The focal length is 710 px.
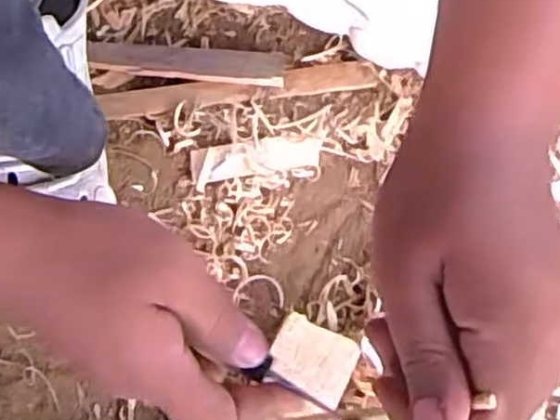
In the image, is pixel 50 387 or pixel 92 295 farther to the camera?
pixel 50 387

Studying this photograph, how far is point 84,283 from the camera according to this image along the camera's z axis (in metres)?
0.279

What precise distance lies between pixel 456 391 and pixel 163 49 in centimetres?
33.4

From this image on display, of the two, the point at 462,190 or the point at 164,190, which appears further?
the point at 164,190

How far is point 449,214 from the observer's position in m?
0.272

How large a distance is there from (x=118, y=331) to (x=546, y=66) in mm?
188

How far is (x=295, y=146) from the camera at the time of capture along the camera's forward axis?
1.670 ft

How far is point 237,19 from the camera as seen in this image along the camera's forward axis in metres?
0.522

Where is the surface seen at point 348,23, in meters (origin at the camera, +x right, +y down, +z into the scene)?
(0.046, -0.129, 0.508)

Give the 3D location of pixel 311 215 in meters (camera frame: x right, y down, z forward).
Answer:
(0.020, 0.003, 0.521)

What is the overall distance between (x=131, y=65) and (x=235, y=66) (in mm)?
74

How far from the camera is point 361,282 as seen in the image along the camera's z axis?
0.525 metres

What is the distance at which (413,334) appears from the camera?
0.271 m

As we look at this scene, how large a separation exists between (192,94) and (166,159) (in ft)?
0.162

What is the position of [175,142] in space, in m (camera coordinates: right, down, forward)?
(-0.074, -0.047, 0.499)

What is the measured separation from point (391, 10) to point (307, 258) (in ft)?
0.580

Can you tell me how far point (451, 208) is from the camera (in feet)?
0.894

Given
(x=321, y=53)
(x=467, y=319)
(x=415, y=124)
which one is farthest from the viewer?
(x=321, y=53)

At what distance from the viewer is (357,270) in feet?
1.722

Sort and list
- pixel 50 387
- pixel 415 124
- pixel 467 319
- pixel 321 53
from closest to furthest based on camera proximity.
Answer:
pixel 467 319, pixel 415 124, pixel 50 387, pixel 321 53

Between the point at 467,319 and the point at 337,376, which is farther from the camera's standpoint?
the point at 337,376

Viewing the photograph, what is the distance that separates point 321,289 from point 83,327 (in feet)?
0.859

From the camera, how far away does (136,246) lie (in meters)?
0.282
